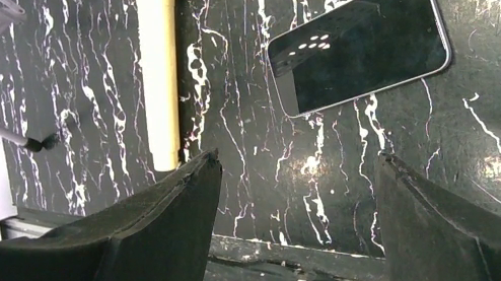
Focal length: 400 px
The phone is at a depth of 29cm.
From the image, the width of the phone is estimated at 7cm.
